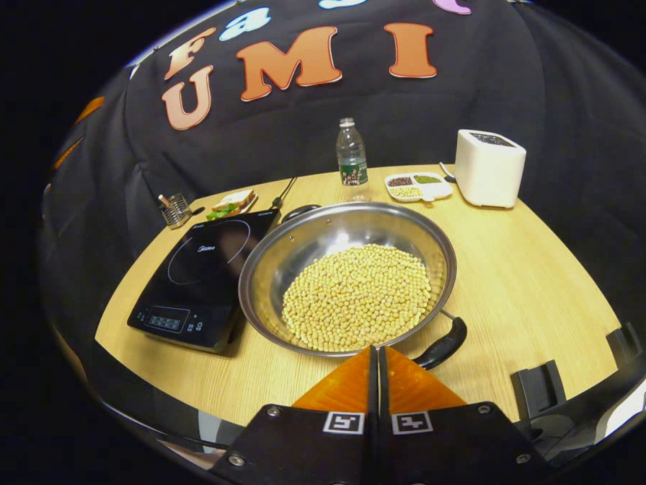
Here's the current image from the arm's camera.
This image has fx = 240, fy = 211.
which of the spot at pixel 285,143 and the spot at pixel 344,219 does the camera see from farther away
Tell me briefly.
The spot at pixel 285,143 lies farther out.
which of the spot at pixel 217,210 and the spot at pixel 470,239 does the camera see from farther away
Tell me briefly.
The spot at pixel 217,210 lies farther out.
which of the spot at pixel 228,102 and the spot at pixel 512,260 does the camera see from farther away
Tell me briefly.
The spot at pixel 228,102 lies farther out.
